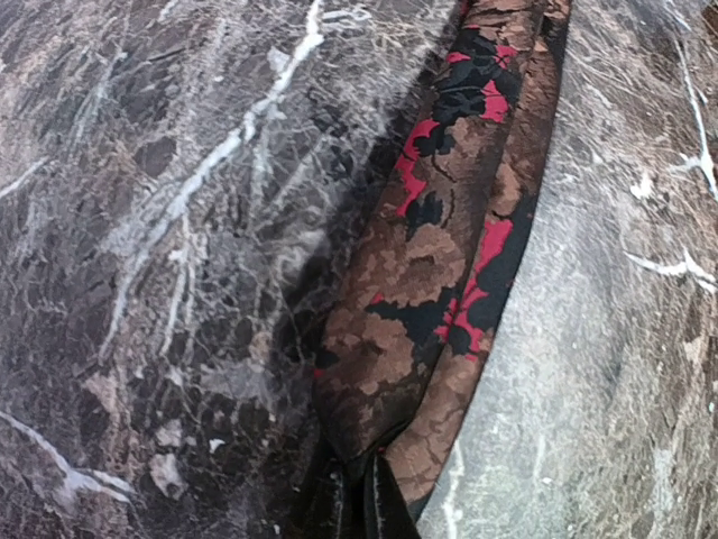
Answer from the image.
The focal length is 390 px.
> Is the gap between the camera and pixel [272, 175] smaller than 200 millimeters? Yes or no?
Yes.
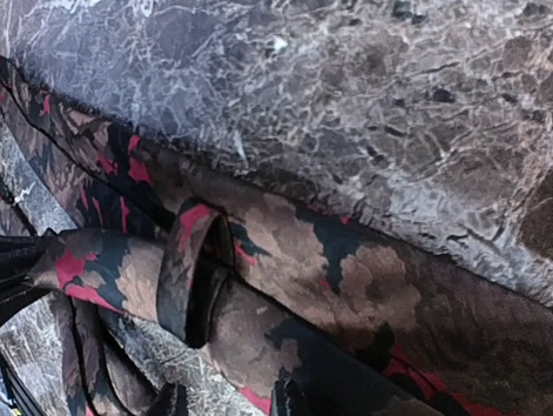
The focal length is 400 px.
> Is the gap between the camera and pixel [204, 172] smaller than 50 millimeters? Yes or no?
No.
